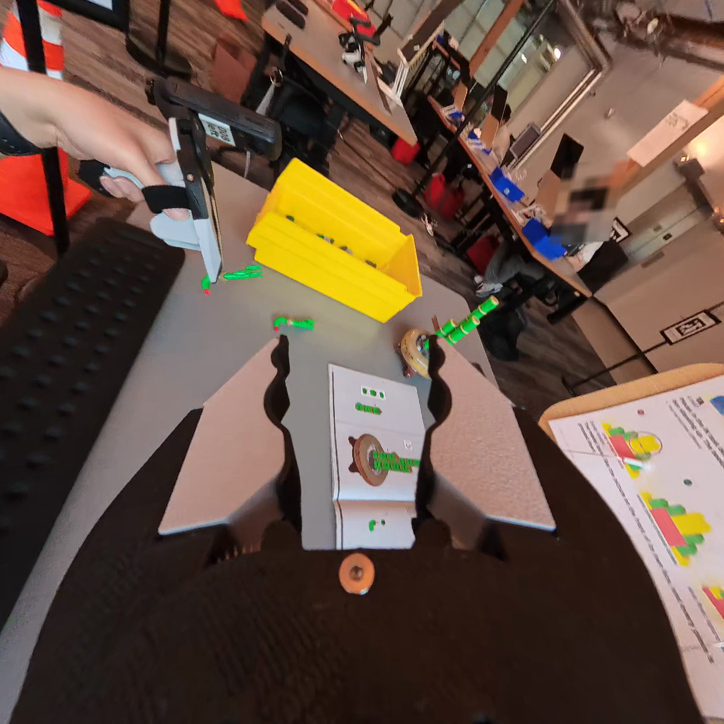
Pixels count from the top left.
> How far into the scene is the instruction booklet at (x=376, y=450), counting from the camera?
42.4 centimeters
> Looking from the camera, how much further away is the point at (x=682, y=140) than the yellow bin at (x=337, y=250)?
200.1 centimeters
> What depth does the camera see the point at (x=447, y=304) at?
82.2 centimeters
